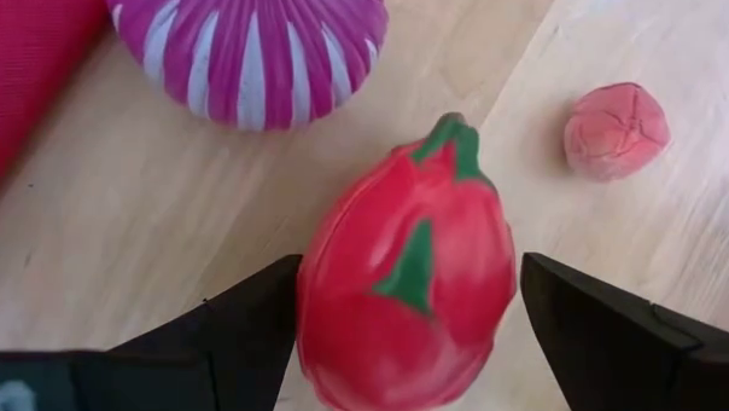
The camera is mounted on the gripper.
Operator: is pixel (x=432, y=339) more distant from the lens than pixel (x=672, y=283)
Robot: No
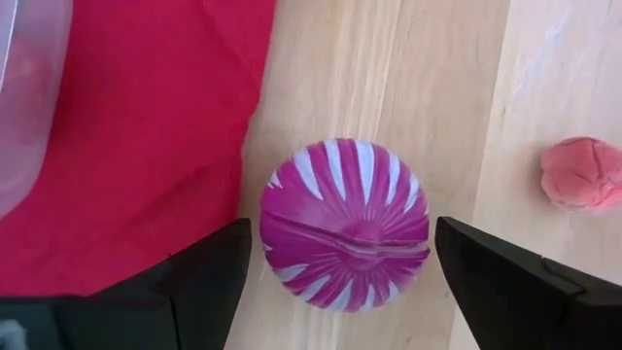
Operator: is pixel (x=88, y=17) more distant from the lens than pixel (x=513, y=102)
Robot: No
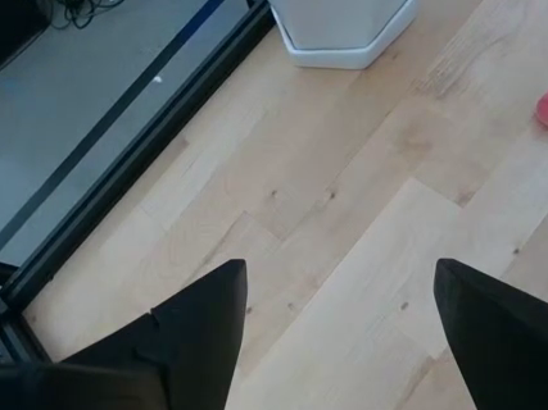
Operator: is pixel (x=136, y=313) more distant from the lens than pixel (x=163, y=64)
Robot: No
